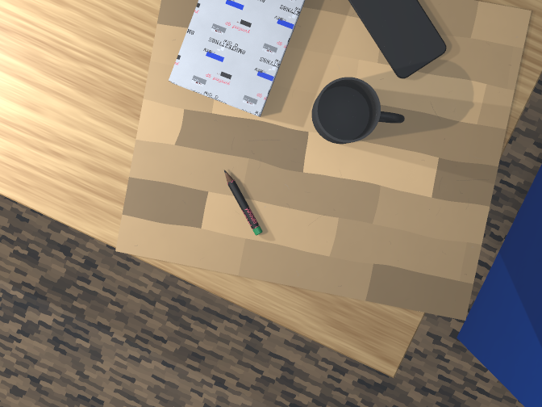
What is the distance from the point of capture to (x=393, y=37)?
111.2 centimetres

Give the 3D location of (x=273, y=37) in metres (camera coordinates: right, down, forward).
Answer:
(0.004, -0.220, 1.091)

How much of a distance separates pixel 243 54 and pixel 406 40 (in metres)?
0.221

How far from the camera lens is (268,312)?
3.756 feet

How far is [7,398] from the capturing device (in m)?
2.083

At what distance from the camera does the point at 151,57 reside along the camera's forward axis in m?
1.124

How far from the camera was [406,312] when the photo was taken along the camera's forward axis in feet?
3.750

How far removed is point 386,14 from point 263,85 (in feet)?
0.631

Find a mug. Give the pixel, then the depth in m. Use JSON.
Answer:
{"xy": [348, 111], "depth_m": 1.122}

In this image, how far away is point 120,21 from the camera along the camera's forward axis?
3.687ft

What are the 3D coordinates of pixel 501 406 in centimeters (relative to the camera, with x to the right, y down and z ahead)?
(57.4, 50.6, 207.3)

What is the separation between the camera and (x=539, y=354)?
5.048 ft

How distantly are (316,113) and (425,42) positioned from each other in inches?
8.02

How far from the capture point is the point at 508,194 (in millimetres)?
2043

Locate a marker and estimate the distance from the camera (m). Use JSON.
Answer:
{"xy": [243, 204], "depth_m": 1.123}

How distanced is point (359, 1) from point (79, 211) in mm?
480
